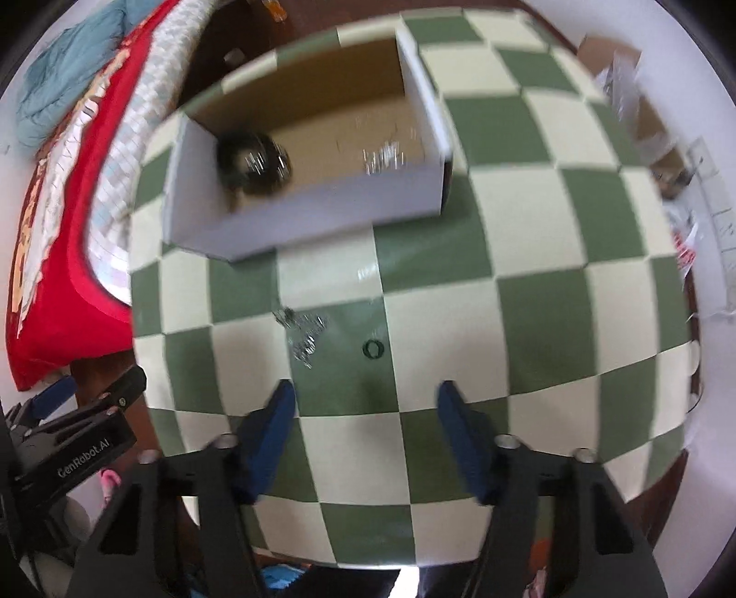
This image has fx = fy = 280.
**Question:** How far is the spot at (227, 266) from where the picture was taken?
**Answer:** 0.218 m

**Question:** For this image, determine the depth of the spot at (209, 379).
**Answer:** 0.221 m

**Question:** Is it the spot at (493, 194) or the spot at (419, 86) that's farther from the camera?
**Answer:** the spot at (493, 194)

**Question:** Does the spot at (531, 376) or the spot at (341, 434) sit farther from the camera?
**Answer:** the spot at (341, 434)

**Question:** How far do you reckon the spot at (531, 376) is from the spot at (341, 434)?
**Answer:** 0.140 m

**Question:** Please report the distance between the lens and the spot at (479, 313).
**Answer:** 0.175 m

